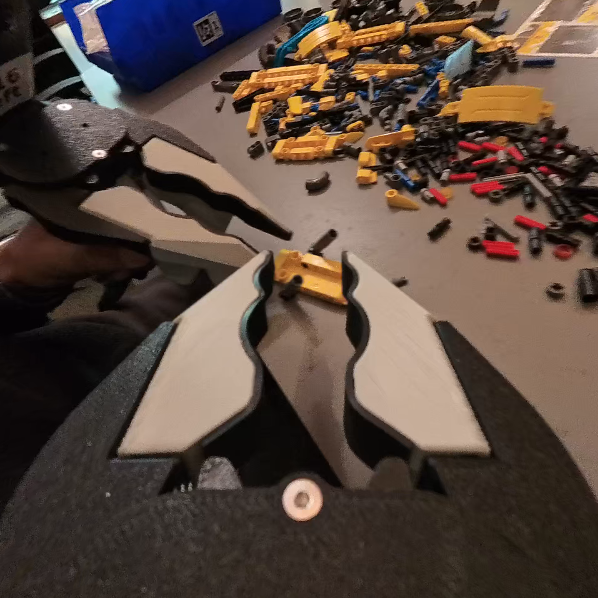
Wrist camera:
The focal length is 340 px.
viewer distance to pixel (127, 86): 53.5 cm.
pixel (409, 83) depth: 29.7 cm.
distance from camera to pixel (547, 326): 15.4 cm.
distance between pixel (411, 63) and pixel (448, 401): 36.6 cm.
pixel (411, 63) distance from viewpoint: 32.1 cm.
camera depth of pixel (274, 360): 18.7 cm.
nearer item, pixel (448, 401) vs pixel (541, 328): Pixel (448, 401).
